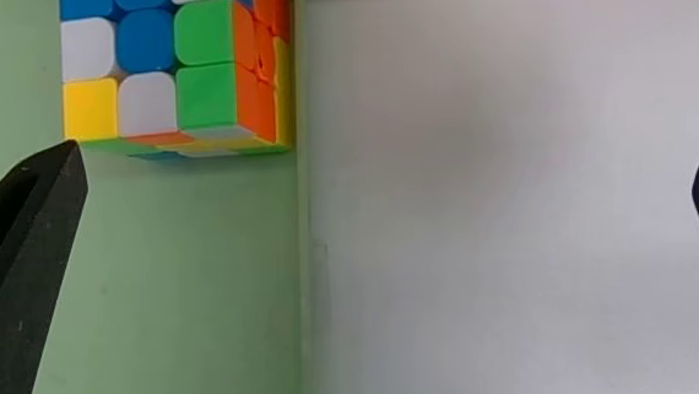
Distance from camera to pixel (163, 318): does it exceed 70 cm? No.
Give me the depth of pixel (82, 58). Estimated at 24 cm.
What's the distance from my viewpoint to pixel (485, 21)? The depth is 28 cm.
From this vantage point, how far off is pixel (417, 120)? Around 28 cm.
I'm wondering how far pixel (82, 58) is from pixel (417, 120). 11 cm
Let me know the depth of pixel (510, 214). I'd estimate 27 cm.
